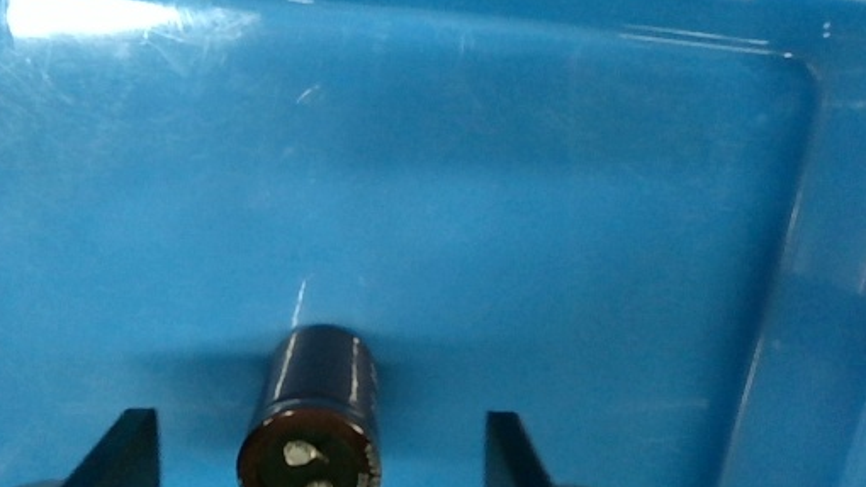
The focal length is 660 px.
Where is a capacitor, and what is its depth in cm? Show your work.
Location: (309, 455)
Edge pixels: (250, 430), (376, 430)
Span in the image = 376 - 250 = 126 px
Real span ~ 2.6 cm
Distance from the camera = focal length * real span / span in the image = 660 * 2.6 / 126 = 13.6 cm
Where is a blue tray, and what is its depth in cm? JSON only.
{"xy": [162, 107], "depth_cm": 16.5}
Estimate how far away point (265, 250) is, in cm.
17.4
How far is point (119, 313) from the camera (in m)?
0.18
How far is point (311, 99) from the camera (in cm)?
16.5
